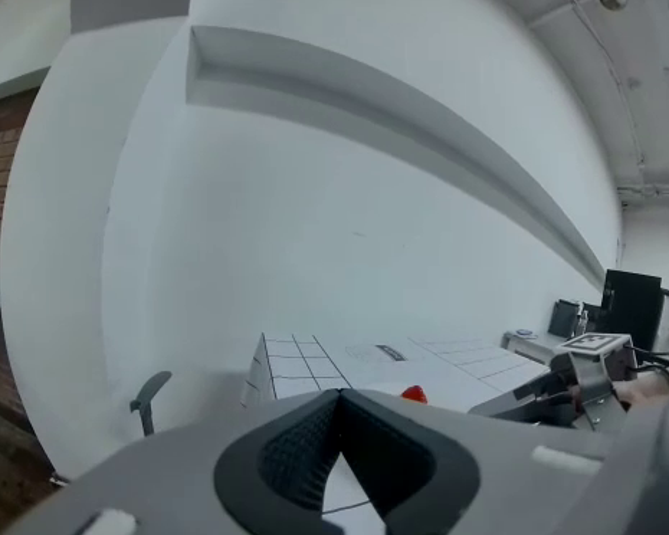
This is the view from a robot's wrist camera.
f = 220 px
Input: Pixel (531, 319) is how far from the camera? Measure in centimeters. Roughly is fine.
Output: ~105 centimeters
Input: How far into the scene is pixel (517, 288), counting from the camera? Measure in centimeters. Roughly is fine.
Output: ~95 centimeters
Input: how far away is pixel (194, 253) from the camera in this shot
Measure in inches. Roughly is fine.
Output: ~21 inches
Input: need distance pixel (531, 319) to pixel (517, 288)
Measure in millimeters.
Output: ~348 millimeters
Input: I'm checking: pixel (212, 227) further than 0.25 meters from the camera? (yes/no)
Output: yes
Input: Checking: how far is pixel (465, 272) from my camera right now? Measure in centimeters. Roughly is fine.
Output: ~81 centimeters
